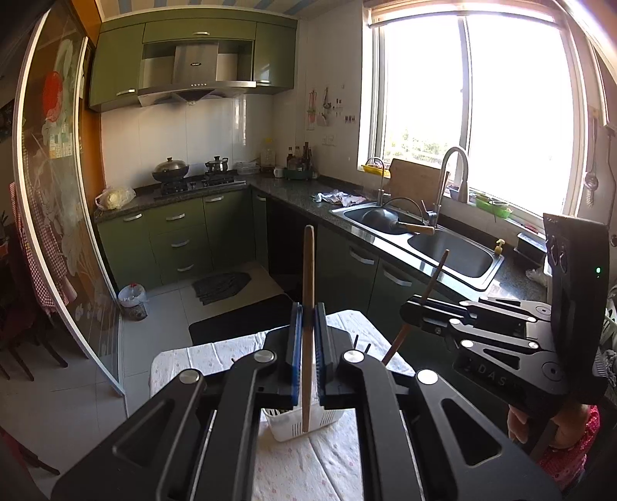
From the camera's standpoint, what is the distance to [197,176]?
6.321ft

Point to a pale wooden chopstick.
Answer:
(307,270)

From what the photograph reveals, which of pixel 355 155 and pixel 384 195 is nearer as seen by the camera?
pixel 384 195

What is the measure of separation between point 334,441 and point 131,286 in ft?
5.948

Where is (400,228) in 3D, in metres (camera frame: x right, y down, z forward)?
(0.421, -0.108, 1.004)

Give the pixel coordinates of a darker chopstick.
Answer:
(436, 274)

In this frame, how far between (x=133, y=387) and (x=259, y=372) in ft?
5.000

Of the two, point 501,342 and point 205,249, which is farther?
point 205,249

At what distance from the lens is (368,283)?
0.956 metres

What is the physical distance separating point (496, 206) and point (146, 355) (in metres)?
2.153

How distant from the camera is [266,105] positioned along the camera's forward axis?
205.0cm

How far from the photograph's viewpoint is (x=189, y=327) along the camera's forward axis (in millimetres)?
1453

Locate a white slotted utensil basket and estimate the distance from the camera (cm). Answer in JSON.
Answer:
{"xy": [293, 426], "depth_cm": 29.4}

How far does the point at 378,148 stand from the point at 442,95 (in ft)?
2.009

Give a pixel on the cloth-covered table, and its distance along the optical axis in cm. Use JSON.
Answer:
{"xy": [216, 355], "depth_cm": 50.5}

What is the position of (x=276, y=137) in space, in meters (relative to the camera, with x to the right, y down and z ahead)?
(-0.298, -1.160, 2.168)

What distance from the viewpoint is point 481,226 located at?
945 mm

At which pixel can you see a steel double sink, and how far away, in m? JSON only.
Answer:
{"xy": [455, 251], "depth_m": 0.964}

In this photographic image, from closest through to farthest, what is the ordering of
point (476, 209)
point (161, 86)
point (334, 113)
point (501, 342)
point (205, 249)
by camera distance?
1. point (501, 342)
2. point (476, 209)
3. point (161, 86)
4. point (334, 113)
5. point (205, 249)

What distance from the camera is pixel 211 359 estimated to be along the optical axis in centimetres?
49.2

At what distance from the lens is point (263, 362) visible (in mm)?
76

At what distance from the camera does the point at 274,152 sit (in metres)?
2.245
